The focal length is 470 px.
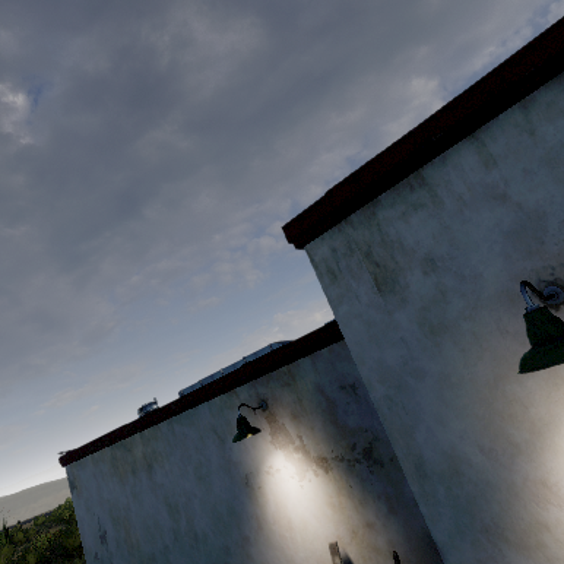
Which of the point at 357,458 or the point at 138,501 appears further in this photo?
the point at 138,501

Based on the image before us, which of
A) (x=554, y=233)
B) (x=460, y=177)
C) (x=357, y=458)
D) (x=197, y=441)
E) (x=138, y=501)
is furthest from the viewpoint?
(x=138, y=501)

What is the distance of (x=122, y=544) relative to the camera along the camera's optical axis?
10537 mm

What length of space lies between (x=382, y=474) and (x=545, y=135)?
4.41 meters

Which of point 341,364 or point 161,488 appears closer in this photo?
point 341,364

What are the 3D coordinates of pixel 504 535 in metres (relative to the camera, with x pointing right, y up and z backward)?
(1.50, -1.71, -3.53)

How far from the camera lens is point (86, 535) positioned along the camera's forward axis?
461 inches

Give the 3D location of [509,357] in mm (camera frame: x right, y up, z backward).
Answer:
(1511, -485, -3364)

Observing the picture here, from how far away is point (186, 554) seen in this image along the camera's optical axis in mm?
8927

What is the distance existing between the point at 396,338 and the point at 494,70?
206cm

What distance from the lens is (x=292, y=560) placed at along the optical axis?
715 cm

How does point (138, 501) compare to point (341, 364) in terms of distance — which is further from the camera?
point (138, 501)

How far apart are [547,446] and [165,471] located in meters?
7.51

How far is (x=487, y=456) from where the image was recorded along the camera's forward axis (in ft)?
11.6

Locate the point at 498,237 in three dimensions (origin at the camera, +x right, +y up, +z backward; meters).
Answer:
(1.46, 0.32, -3.30)

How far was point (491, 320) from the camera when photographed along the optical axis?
11.2 feet

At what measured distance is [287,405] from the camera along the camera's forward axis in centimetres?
692

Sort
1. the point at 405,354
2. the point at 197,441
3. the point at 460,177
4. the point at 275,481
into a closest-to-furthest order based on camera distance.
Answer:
the point at 460,177 < the point at 405,354 < the point at 275,481 < the point at 197,441

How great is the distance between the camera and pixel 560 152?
9.89 ft

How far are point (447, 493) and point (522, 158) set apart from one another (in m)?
2.47

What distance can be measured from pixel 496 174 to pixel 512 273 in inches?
26.7

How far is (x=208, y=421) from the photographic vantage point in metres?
8.15

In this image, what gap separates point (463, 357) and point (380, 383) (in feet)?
2.45
